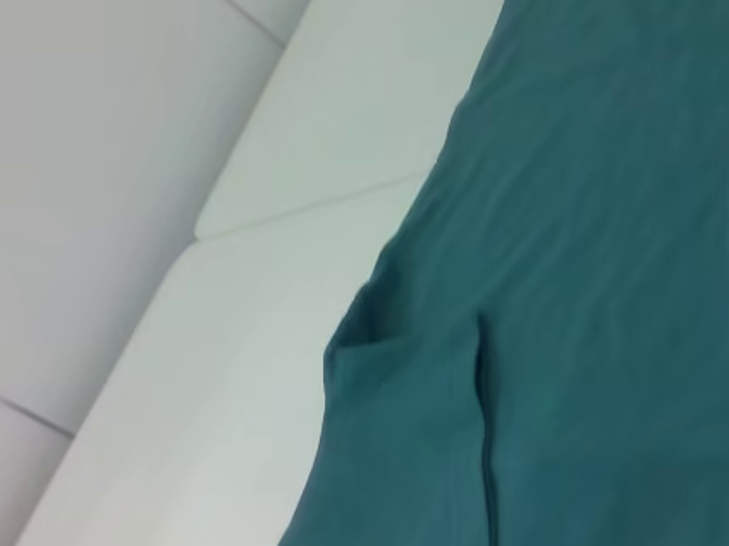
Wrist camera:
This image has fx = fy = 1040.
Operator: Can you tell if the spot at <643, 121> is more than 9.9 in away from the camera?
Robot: Yes.
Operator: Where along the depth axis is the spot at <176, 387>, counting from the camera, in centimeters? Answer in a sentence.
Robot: The spot at <176, 387> sits 70.6 cm from the camera.
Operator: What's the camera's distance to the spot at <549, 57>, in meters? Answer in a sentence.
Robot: The distance between the lens and the spot at <549, 57> is 0.545 m.
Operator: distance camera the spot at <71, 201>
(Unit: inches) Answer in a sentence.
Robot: The spot at <71, 201> appears at a camera distance of 33.7 in.
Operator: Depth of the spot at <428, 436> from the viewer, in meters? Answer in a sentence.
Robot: The range from the camera to the spot at <428, 436> is 0.438 m.
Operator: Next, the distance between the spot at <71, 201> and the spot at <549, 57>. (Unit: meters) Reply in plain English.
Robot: Straight-line distance, the spot at <71, 201> to the spot at <549, 57>: 0.458 m.
